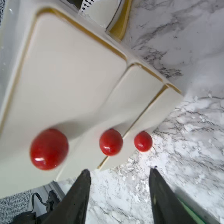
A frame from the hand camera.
Compared with the jaws, is the cream drawer at pixel (68, 74) on the left or the right?
left

how far do the fingers have to go forward to get to the cream drawer at pixel (68, 74)
Answer in cm.
2.6

